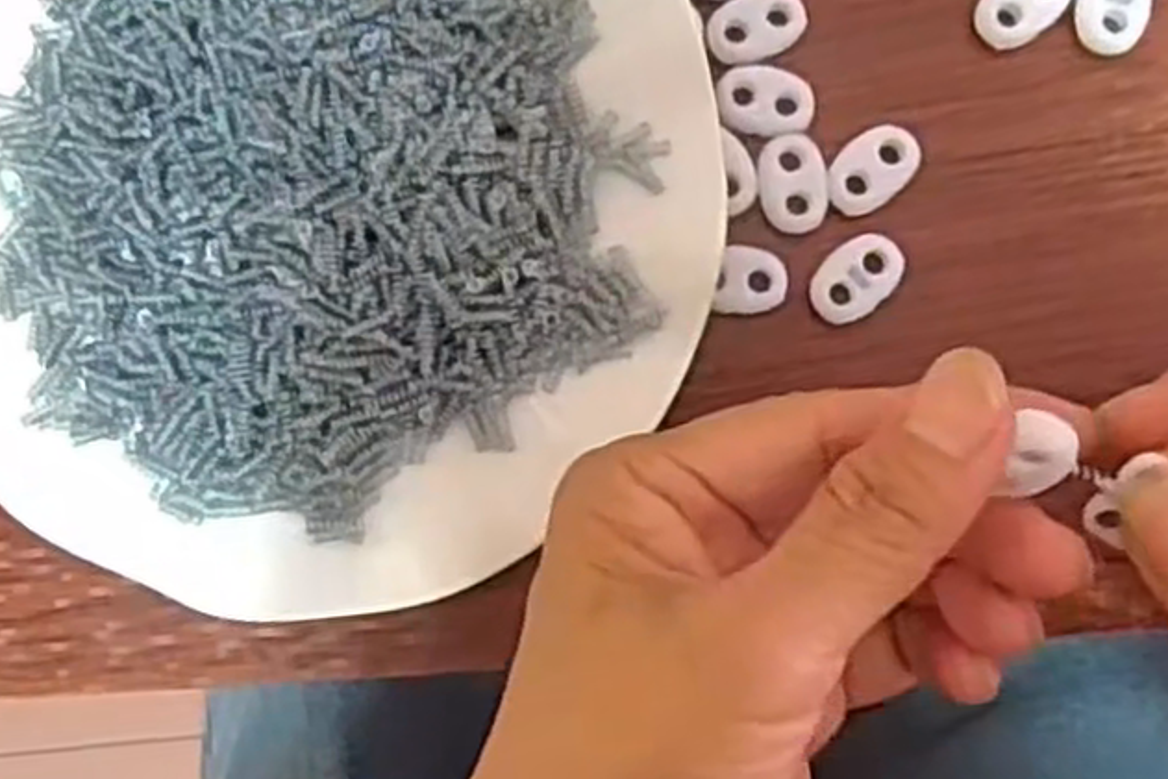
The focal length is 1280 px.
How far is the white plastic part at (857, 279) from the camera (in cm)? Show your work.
Opposite edges: (893, 241), (818, 317)
Physical size ~ 2.4 cm
Size in the image = sqrt((893 - 818)**2 + (317 - 241)**2) = 107 px
Depth = focal length * physical size / size in the image = 1280 * 2.4 / 107 = 28.7 cm
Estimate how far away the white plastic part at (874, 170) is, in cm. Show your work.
Opposite edges: (830, 202), (916, 138)
Physical size ~ 2.5 cm
Size in the image = sqrt((916 - 830)**2 + (202 - 138)**2) = 107 px
Depth = focal length * physical size / size in the image = 1280 * 2.5 / 107 = 29.9 cm
